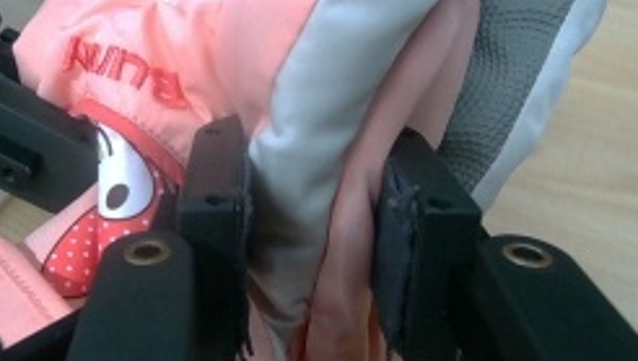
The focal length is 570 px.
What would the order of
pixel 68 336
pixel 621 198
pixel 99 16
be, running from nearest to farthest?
1. pixel 68 336
2. pixel 99 16
3. pixel 621 198

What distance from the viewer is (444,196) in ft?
0.261

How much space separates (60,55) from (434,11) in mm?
72

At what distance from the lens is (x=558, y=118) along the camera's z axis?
28.9cm

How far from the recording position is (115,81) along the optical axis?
0.107m

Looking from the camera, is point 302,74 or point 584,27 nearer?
point 302,74

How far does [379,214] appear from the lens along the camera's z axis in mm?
93

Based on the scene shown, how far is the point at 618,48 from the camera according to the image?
0.307 metres

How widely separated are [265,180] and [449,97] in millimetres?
40

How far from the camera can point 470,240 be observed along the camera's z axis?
0.078 meters

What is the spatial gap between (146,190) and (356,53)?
4.3 cm

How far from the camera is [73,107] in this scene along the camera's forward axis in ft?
0.352

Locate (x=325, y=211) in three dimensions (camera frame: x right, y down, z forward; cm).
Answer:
(0.1, 0.5, 9.0)

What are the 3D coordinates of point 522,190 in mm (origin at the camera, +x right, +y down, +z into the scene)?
(91, 4, 271)

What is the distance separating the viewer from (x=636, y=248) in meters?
0.251

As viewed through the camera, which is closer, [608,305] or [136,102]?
[608,305]

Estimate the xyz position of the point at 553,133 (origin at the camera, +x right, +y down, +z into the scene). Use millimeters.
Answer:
(111, -23, 285)

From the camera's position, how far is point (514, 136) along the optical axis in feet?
0.414

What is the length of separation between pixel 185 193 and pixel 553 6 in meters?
0.087

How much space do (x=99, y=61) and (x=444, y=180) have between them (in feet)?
0.231

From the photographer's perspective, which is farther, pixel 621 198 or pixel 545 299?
pixel 621 198

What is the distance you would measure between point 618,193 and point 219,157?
0.231 meters

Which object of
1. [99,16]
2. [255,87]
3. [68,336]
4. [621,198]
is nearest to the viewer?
[68,336]
